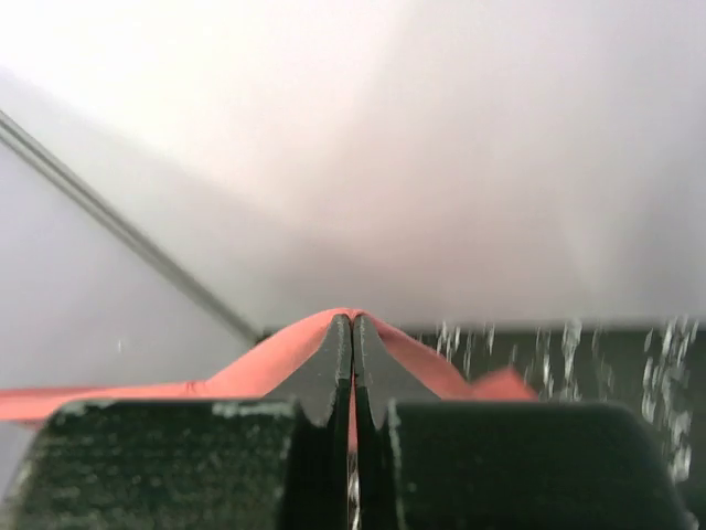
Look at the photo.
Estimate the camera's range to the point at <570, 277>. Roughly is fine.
62 cm.
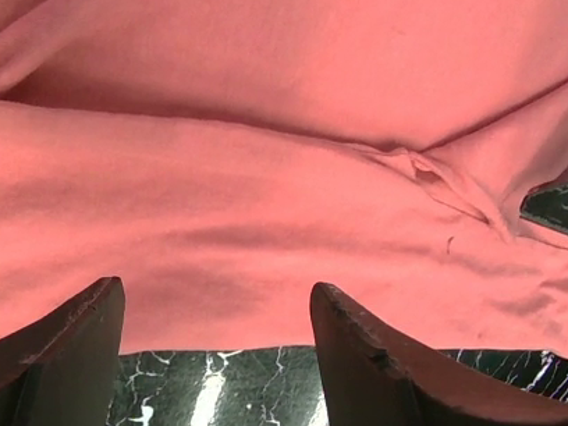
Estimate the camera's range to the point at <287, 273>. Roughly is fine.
28 cm.
